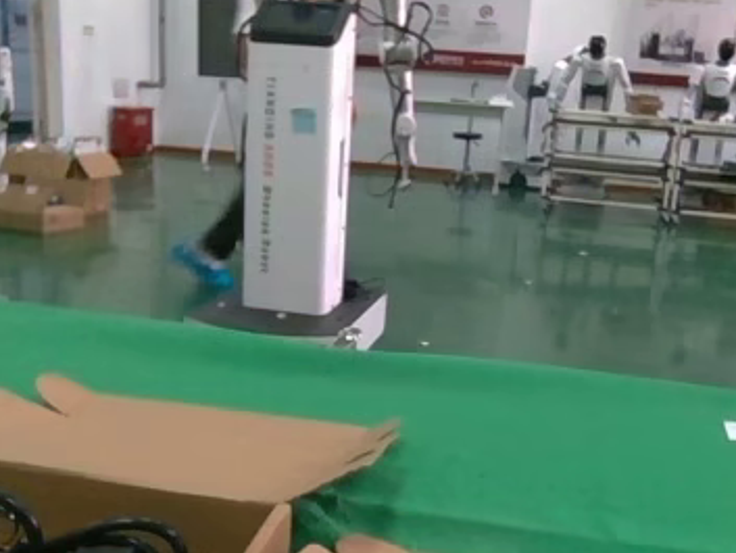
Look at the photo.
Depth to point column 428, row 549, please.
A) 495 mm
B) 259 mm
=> A)
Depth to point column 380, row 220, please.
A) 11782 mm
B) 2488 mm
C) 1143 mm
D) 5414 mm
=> D)
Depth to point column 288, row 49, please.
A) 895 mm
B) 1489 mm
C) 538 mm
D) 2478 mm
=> D)
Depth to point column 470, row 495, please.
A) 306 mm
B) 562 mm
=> B)
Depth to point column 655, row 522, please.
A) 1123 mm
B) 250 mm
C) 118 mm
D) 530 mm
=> D)
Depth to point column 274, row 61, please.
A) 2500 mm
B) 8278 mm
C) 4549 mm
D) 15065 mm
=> A)
